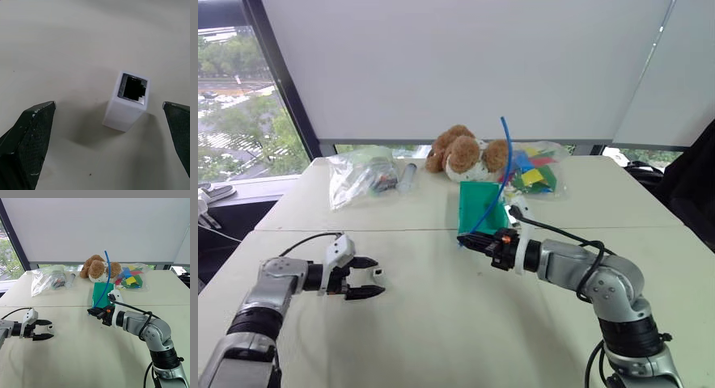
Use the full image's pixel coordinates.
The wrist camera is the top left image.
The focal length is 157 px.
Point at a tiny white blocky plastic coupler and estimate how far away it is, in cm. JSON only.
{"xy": [128, 101], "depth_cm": 8.2}
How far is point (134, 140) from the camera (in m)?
0.100
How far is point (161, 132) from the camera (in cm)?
10.5
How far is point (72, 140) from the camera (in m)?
0.095
